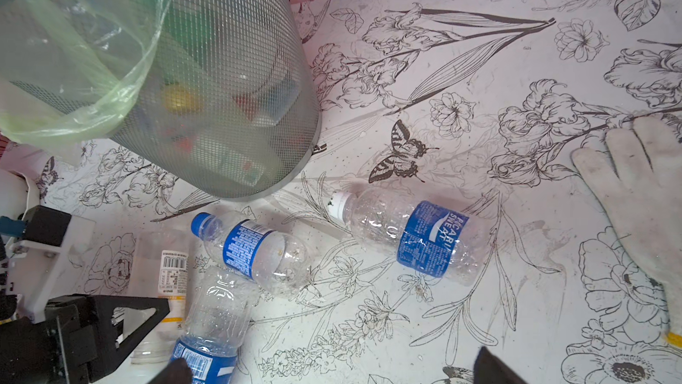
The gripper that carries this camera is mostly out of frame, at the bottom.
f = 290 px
[request] Is the target, the white-capped bottle at x=217, y=321, left or right of where the fingers are? Format: JSON
[reply] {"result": "left"}
[request] Should the jaws be shifted right to match up with the white work glove at x=674, y=255? Format: JSON
[reply] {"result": true}
[request] Tool tip moves 9 inches along its heading. Still short of the white-capped bottle at x=217, y=321 afterwards? Format: JSON
[reply] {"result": false}
[request] how far ahead of the gripper tips is the white work glove at x=674, y=255 along its axis
Give it in inches. Format: JSON
[reply] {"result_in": 6.3}
